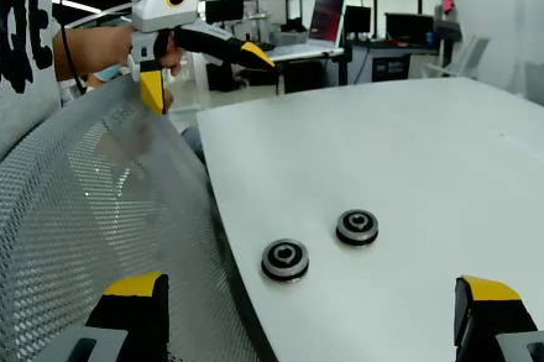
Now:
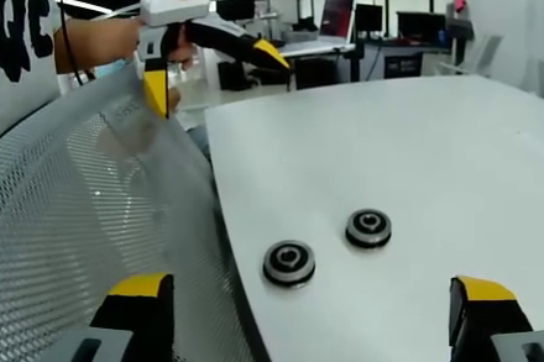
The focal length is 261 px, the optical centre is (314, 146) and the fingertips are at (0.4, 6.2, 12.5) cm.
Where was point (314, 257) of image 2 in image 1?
[308, 254]
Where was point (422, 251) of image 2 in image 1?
[408, 248]
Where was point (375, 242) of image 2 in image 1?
[363, 240]
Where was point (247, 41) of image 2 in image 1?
[235, 43]
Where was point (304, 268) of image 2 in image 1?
[299, 264]
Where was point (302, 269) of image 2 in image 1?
[297, 266]
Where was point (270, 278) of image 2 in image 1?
[268, 274]
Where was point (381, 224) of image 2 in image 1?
[368, 223]
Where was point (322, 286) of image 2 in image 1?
[315, 281]
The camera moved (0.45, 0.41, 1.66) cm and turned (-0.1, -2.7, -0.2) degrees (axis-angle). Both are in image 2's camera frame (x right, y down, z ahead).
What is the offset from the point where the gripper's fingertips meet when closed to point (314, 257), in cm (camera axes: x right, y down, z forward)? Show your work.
Same point in image 1: (308, 254)
Lens distortion: small
Without the rotation = (308, 254) rotated by (0.1, 2.7, 0.2) degrees = (320, 253)
Shift in x = 320 - 314 = 6 px, too small to triangulate
Depth by eye ≈ 20.0 cm
Right of the camera ≈ 0.0 cm
Down from the camera ≈ 9.1 cm
From the fingertips = (right, down, depth) - fingertips = (0.0, 9.1, 20.0) - (0.4, 6.2, 12.5) = (-0.4, 2.9, 7.5) cm
Between the fingers? no
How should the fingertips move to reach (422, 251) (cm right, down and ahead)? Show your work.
Same point in image 1: (408, 248)
Lens distortion: too large to triangulate
Depth by eye ≈ 21.6 cm
Right of the camera ≈ 10.1 cm
Down from the camera ≈ 9.9 cm
From the fingertips = (right, down, depth) - fingertips = (10.1, 9.9, 21.6) - (0.4, 6.2, 12.5) = (9.7, 3.7, 9.1) cm
Between the fingers? no
